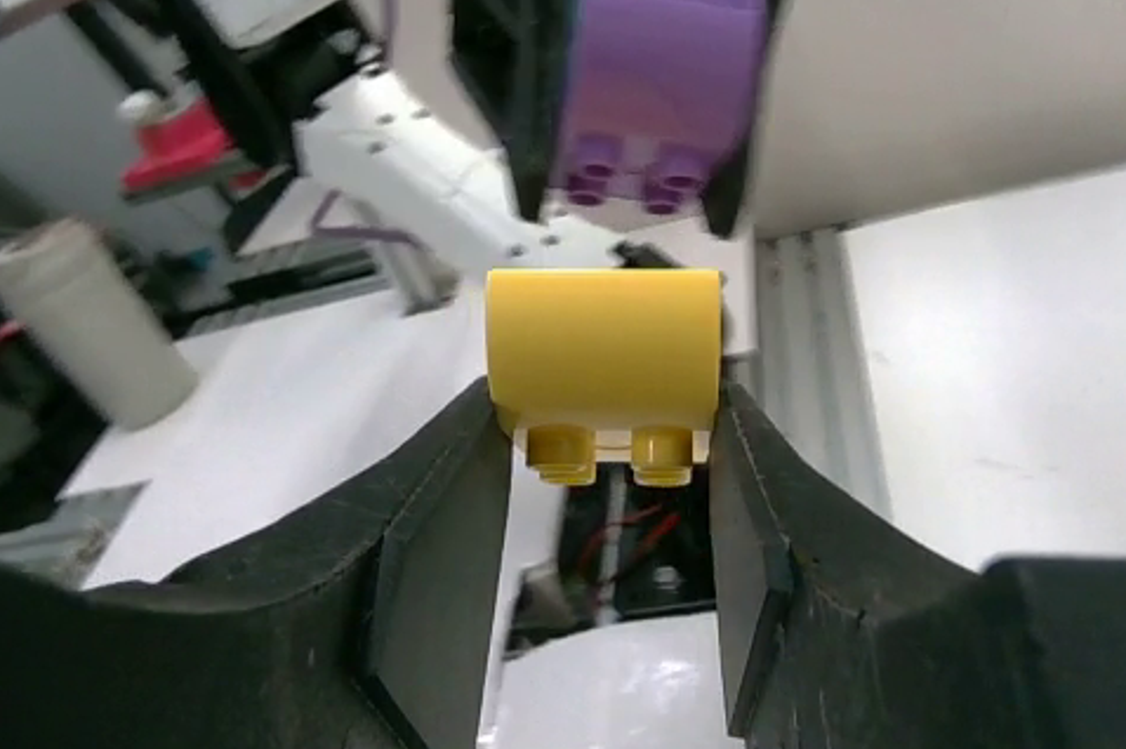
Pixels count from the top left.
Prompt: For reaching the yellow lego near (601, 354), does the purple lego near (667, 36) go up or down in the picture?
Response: down

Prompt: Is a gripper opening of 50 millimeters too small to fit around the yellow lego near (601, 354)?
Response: no

